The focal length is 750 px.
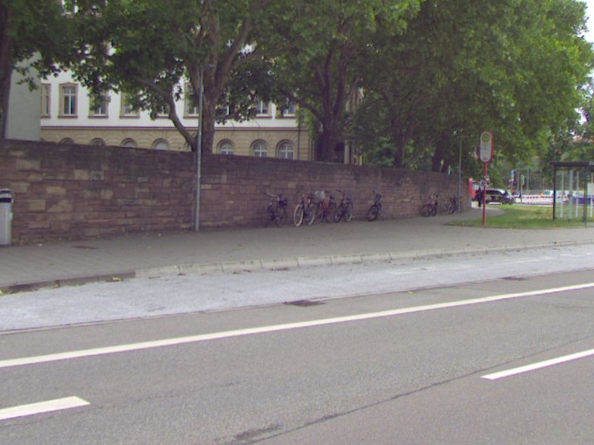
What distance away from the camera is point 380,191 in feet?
107

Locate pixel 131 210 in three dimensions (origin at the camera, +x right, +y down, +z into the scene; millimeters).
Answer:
(-4332, -311, 19341)

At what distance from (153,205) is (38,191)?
371 cm

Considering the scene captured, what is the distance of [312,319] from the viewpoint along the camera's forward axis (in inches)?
376

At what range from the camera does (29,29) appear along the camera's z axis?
63.2 feet

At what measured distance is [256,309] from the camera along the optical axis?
34.7 ft

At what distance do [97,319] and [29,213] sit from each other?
827cm

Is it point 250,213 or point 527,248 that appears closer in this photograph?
point 527,248

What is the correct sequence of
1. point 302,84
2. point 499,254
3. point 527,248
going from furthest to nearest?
point 302,84 → point 527,248 → point 499,254

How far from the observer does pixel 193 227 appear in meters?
21.3

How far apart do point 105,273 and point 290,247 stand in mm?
5729

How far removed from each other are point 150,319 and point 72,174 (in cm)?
922

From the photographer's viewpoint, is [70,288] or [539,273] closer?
[70,288]

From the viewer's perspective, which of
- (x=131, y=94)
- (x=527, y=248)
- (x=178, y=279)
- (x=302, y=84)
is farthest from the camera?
(x=302, y=84)

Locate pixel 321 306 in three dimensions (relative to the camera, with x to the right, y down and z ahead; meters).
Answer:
(0.35, 1.18, 11.04)

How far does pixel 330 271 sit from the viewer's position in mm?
15118

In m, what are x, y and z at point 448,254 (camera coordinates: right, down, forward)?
(3.79, 0.78, 19.25)

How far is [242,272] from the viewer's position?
14412mm

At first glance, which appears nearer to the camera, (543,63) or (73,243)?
(73,243)

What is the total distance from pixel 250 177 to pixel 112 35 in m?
6.13

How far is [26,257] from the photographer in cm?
1390

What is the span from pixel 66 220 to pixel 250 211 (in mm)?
7255

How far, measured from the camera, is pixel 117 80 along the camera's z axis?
22.7 meters
